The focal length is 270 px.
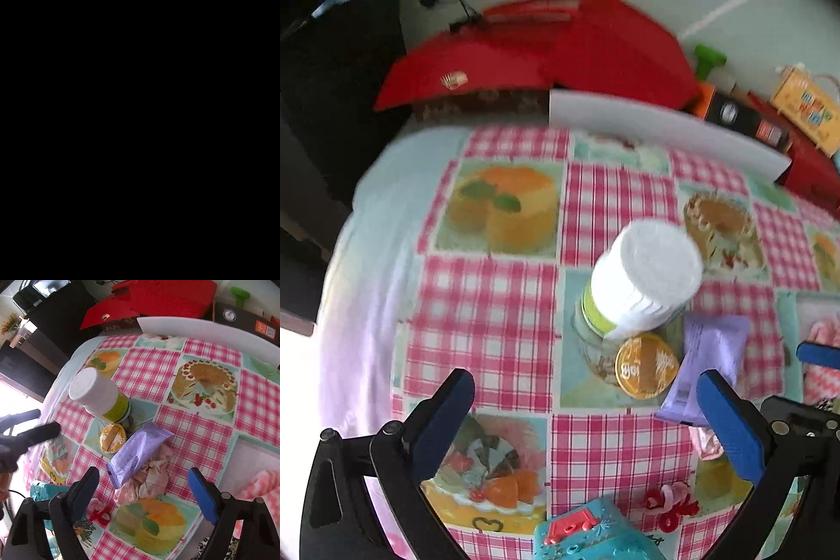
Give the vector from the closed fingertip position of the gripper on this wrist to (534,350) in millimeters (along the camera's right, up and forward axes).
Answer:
(-32, -12, 75)

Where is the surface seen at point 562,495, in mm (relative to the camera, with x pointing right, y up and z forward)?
(-3, -171, 160)

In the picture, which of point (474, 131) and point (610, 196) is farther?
point (474, 131)

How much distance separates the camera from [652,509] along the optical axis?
14.0 cm

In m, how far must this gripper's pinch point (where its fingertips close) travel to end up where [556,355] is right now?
0.078

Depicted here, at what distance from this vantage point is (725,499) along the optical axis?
0.150 m

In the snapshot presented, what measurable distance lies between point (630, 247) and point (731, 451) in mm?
102

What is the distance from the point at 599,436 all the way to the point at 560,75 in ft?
1.335

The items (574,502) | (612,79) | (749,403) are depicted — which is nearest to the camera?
(749,403)

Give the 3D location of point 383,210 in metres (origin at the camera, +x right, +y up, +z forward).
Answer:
(-0.197, 0.079, 0.239)

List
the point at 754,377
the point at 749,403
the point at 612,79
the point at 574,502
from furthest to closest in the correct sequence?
the point at 612,79 → the point at 754,377 → the point at 574,502 → the point at 749,403

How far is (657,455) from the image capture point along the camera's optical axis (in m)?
0.172

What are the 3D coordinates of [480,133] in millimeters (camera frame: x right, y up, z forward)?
(-104, 185, 286)

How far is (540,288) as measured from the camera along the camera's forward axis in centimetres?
22.2

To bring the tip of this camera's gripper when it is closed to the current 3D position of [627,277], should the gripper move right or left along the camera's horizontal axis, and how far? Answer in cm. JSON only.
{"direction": "right", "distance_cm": 2.0}

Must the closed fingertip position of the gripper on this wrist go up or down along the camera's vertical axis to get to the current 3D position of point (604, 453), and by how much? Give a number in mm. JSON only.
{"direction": "down", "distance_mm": 94}

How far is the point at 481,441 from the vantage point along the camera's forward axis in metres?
0.171

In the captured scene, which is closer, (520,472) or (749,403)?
(749,403)

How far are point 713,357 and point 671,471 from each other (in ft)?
0.352

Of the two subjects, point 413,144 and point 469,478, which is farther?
point 413,144

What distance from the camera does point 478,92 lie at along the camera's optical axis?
0.384m

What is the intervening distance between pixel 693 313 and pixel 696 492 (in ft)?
0.571

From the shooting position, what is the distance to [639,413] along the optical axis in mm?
187

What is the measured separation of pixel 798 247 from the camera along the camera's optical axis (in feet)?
0.852

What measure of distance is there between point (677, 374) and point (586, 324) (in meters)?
0.086

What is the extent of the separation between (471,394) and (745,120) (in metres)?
0.453

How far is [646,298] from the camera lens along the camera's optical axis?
0.119m
